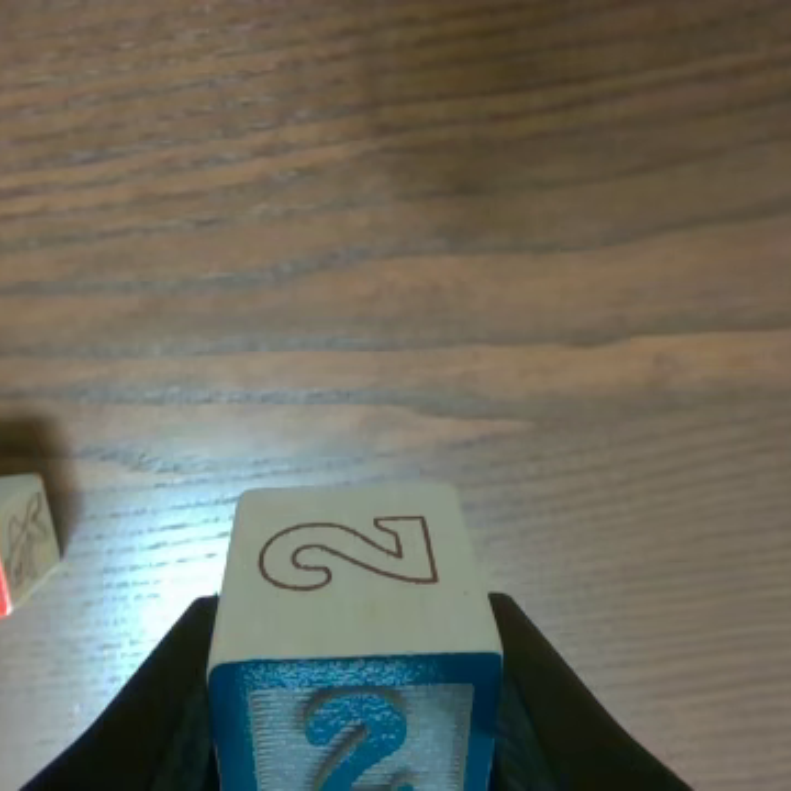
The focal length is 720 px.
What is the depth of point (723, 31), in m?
0.175
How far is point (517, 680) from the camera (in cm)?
7.0
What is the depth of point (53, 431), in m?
0.207
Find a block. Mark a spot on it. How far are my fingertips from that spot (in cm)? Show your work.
Where the fingertips would meet: pixel (341, 654), depth ~ 9.5 cm
Block: pixel (357, 640), depth ~ 7.1 cm
Forward = object depth - fingertip depth = 7.1 - 9.5 = -2.4 cm
Right of the fingertips ~ 0.2 cm
Down from the fingertips ~ -1.0 cm
Total distance = sqrt(forward**2 + right**2 + down**2) = sqrt((-2.4)**2 + 0.2**2 + (-1.0)**2) = 2.6 cm
